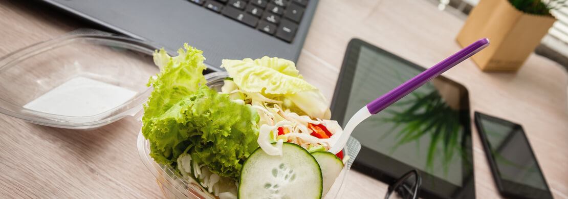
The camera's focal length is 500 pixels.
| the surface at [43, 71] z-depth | 53 cm |
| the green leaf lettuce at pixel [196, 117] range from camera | 38 cm |
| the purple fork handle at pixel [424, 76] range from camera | 37 cm |
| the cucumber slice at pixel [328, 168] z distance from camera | 40 cm |
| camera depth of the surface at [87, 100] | 51 cm |
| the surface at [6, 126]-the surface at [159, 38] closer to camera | the surface at [6, 126] |
